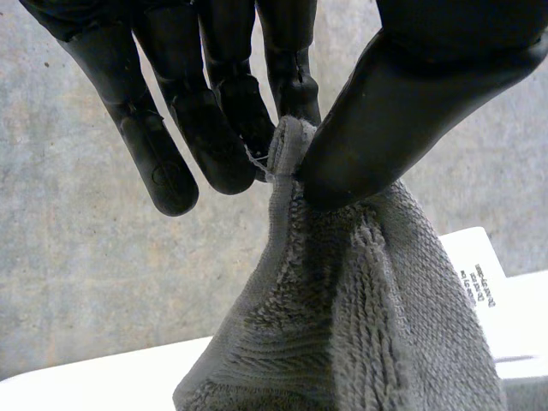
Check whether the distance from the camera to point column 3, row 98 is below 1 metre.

yes

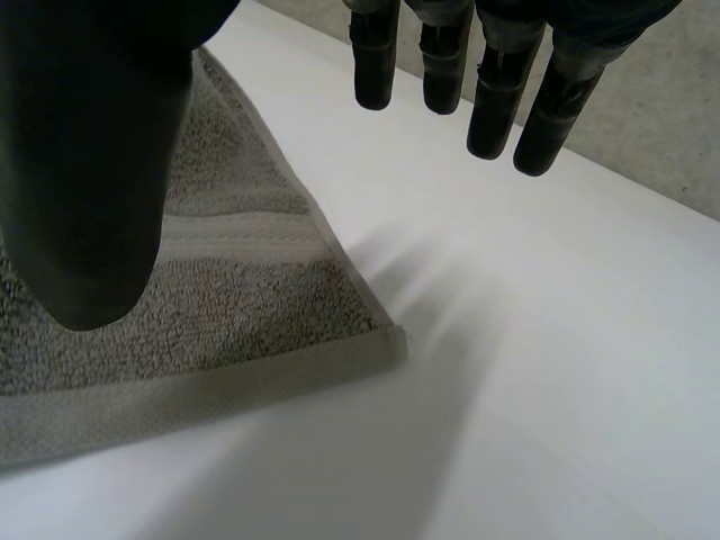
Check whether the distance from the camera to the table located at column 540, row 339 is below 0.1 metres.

no

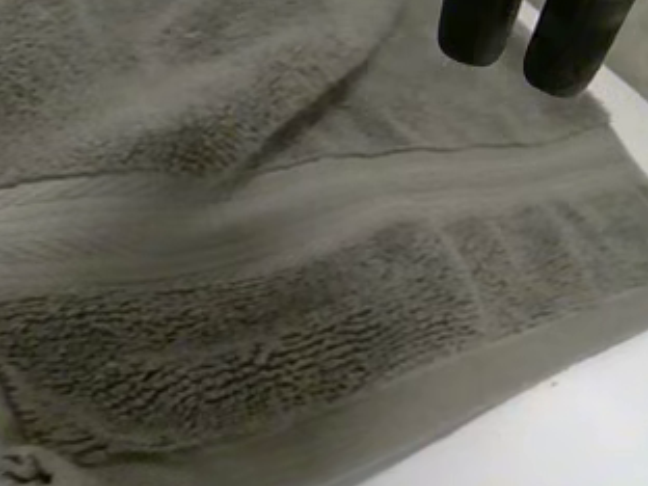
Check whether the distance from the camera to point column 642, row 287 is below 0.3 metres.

no

